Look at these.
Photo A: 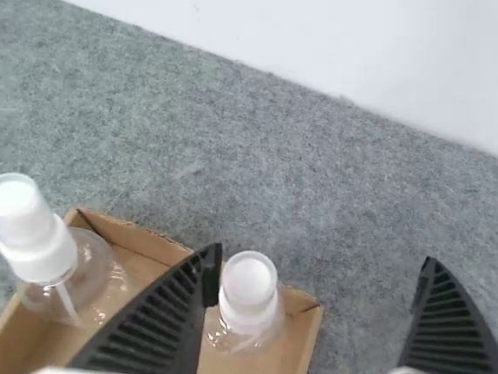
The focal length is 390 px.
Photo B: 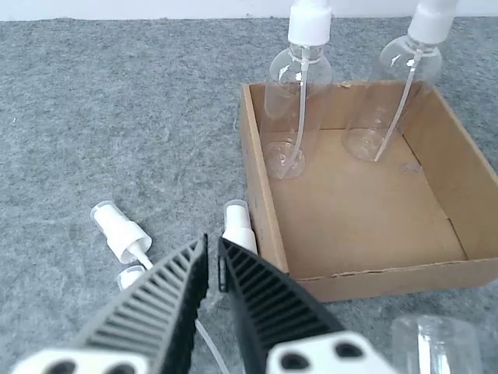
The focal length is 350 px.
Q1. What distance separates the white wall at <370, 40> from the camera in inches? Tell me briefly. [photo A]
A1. 14.6 inches or so.

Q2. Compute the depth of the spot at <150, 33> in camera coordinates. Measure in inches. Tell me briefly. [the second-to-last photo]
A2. I'd estimate 17.4 inches.

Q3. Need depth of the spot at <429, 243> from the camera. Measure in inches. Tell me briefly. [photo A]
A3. Around 14.6 inches.

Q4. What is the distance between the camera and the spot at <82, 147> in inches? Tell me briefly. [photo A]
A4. I'd say 14.5 inches.

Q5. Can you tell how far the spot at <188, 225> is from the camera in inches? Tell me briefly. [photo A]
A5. It's 14.0 inches away.

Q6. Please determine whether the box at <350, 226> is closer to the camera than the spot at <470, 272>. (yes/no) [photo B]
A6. no

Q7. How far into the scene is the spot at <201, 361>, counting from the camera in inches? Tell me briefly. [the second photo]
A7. Roughly 8.3 inches from the viewpoint.

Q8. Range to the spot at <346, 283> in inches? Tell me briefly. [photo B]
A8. Estimated at 8.3 inches.

